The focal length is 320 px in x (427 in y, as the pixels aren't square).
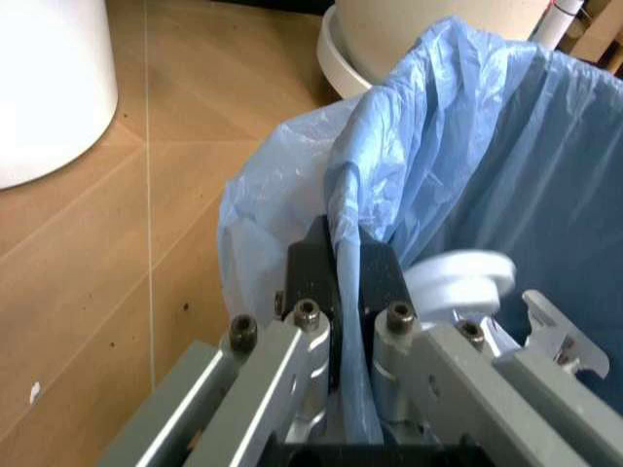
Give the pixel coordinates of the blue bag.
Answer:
(409, 157)

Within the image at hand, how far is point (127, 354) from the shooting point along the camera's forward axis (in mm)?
369

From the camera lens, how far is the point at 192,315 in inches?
16.23

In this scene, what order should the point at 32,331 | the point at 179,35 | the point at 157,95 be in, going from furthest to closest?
the point at 179,35 → the point at 157,95 → the point at 32,331

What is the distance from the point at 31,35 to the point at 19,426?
326 mm

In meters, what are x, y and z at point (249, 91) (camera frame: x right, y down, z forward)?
(-0.132, -0.234, 0.687)

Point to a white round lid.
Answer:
[458,282]

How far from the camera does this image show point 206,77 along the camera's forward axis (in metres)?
0.67

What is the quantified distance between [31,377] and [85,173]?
0.780 ft

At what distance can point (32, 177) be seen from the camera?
43.7 centimetres

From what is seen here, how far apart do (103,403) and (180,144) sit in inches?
13.35

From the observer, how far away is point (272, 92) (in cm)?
70.5

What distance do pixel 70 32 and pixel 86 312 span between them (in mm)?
273

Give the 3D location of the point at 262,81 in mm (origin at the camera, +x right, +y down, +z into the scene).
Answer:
(-109, -263, 718)

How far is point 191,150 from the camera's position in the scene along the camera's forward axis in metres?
0.56

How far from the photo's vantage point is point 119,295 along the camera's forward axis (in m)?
0.40

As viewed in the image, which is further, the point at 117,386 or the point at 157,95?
the point at 157,95

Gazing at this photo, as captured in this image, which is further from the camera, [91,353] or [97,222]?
[97,222]

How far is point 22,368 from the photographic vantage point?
0.34 meters
